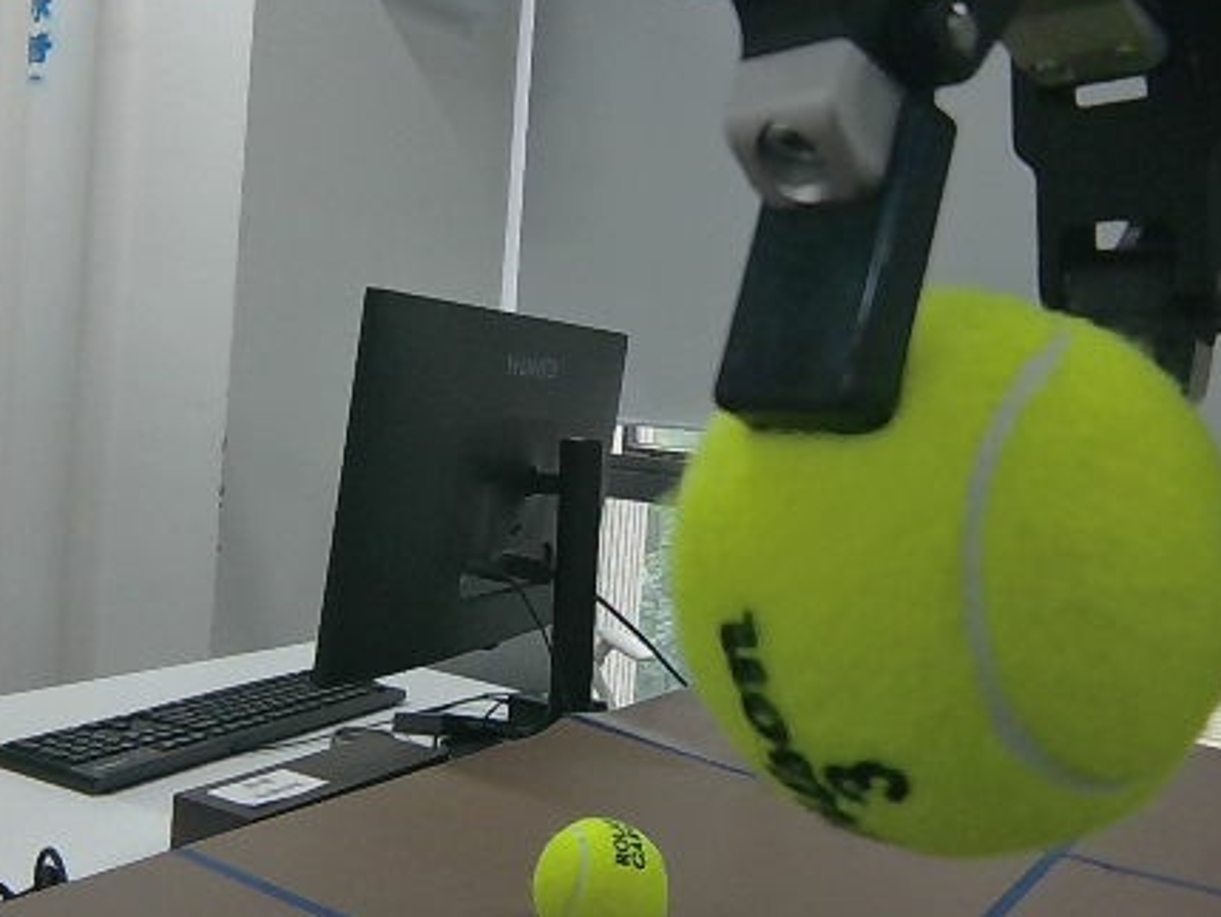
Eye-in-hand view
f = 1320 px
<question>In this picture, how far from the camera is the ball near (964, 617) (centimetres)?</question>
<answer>That's 15.0 centimetres.</answer>
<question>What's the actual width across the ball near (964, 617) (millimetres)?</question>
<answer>Looks like 71 millimetres.</answer>
